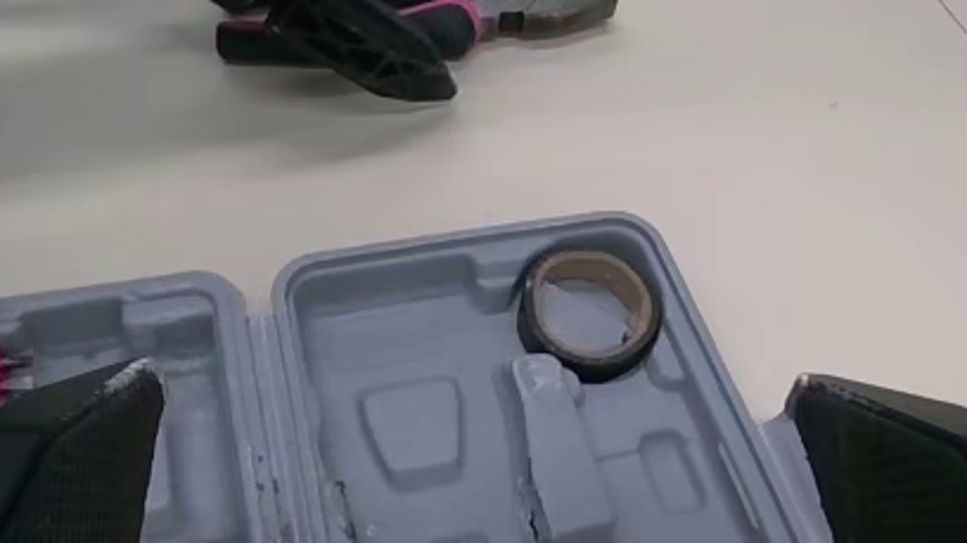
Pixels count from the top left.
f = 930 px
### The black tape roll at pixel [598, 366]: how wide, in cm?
I'd put it at 4.1 centimeters.

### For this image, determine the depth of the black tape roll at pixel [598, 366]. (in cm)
Around 26.4 centimeters.

